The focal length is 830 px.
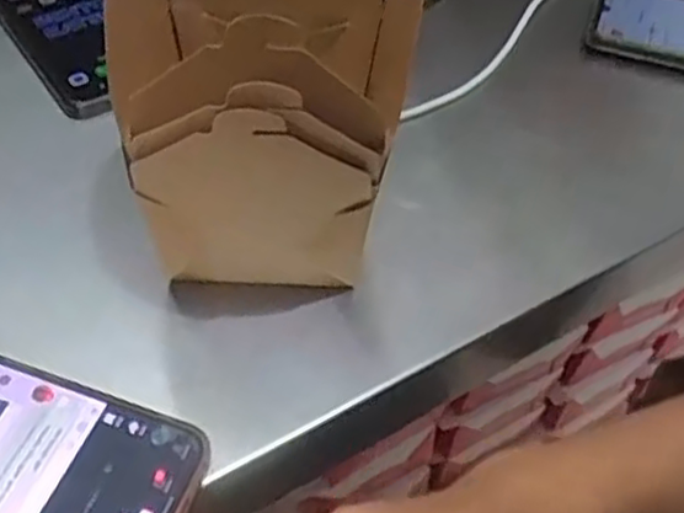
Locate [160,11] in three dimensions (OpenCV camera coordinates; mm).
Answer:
(-84, -113, 370)

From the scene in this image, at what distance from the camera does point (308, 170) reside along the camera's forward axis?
0.312 m

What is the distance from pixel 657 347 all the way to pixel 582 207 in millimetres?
403

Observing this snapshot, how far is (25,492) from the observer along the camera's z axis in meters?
0.317

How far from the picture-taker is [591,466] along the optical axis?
1.019 ft

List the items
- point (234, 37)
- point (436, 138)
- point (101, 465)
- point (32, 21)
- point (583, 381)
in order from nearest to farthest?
1. point (234, 37)
2. point (101, 465)
3. point (436, 138)
4. point (32, 21)
5. point (583, 381)

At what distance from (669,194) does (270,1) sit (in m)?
0.237

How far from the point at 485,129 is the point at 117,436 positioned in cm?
26.0

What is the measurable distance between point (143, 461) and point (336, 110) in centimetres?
15.1

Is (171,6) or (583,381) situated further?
(583,381)

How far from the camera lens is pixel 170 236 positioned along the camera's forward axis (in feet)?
1.174

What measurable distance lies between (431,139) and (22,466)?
0.859 feet

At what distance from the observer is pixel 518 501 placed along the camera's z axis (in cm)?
27.2

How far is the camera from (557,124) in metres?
0.479

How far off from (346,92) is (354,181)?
0.042 meters

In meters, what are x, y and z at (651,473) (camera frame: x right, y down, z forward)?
(0.115, 0.079, 0.323)

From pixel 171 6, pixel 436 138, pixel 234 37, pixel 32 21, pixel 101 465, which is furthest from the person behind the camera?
pixel 32 21

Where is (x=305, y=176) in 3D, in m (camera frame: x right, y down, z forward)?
(-0.014, -0.031, 0.315)

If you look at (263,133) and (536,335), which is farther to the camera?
(536,335)

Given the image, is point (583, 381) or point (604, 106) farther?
point (583, 381)

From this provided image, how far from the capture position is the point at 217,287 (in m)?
0.394

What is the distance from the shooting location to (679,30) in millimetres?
522

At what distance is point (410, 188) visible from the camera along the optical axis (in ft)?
1.461
